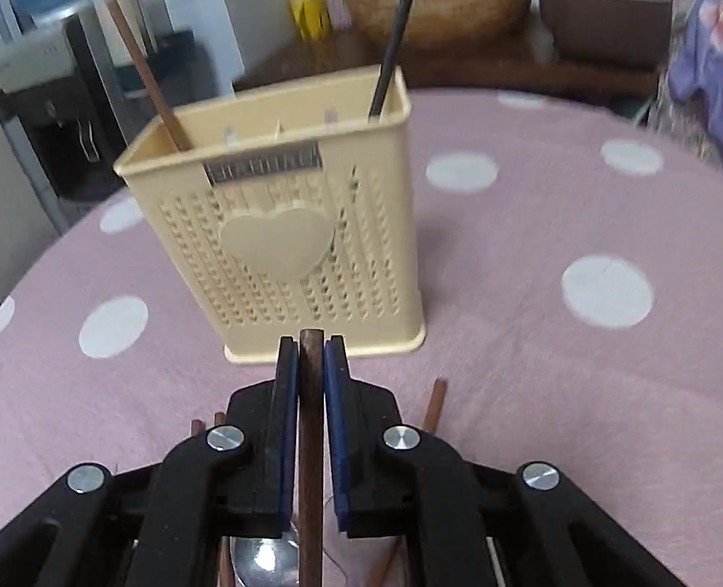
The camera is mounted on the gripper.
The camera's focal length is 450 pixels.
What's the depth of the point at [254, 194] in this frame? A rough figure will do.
Approximately 0.20 metres.
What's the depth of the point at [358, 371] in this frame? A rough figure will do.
Approximately 0.28 metres.
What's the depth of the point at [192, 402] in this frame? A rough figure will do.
Approximately 0.28 metres.
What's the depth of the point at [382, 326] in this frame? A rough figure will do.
Approximately 0.27 metres.
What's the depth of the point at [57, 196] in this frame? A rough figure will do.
Approximately 0.91 metres.
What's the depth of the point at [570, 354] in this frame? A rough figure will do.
Approximately 0.26 metres.
